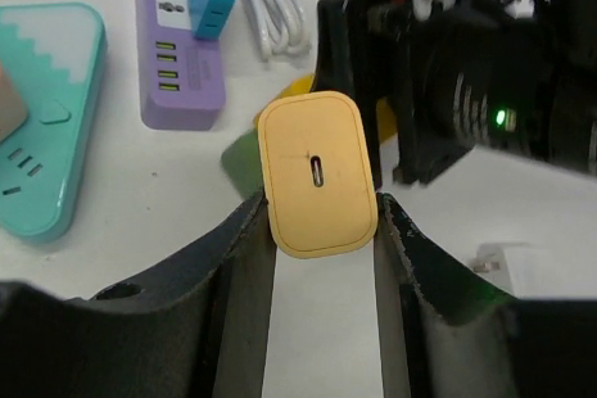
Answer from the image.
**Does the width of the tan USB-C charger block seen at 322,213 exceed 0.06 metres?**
nope

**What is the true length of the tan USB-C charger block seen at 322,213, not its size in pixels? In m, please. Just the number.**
0.042

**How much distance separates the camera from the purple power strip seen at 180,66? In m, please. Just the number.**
0.326

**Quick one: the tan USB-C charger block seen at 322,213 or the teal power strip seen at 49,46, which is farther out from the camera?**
teal power strip

